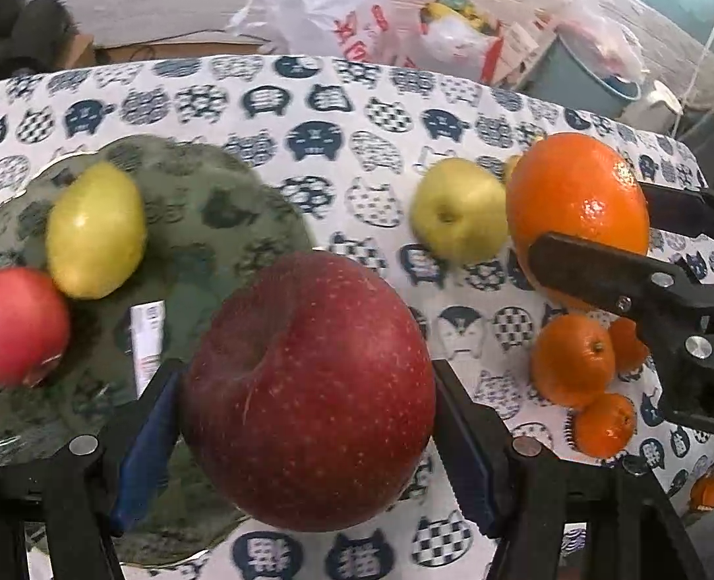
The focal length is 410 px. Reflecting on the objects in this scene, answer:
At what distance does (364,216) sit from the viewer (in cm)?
26.2

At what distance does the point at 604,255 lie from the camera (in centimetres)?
10.2

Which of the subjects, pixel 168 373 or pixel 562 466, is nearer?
pixel 562 466

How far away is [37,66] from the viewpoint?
47.9 centimetres

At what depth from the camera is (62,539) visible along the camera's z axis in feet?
0.144

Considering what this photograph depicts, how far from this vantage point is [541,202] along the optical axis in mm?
124

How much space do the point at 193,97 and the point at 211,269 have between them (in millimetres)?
144

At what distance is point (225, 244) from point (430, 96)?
222 mm

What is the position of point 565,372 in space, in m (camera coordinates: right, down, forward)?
(0.136, 0.055, 0.234)

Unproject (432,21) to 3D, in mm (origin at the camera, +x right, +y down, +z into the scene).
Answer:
(152, -471, 599)

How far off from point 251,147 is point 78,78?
175 mm

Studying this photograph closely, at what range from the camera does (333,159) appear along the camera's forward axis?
0.266m

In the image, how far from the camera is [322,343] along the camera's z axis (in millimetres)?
82

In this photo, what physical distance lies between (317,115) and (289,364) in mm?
245

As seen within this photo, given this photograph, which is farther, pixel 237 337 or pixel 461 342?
pixel 461 342

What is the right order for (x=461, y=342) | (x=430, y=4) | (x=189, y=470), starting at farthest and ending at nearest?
(x=430, y=4) → (x=461, y=342) → (x=189, y=470)

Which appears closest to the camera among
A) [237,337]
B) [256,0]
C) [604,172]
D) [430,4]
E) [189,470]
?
[237,337]

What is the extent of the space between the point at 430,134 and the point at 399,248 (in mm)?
118

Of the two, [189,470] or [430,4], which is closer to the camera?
[189,470]

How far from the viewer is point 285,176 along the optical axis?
0.262 m

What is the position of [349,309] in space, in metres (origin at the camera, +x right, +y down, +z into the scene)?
(-0.002, 0.004, 0.089)

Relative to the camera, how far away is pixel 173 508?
0.180 metres

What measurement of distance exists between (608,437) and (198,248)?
0.997 ft
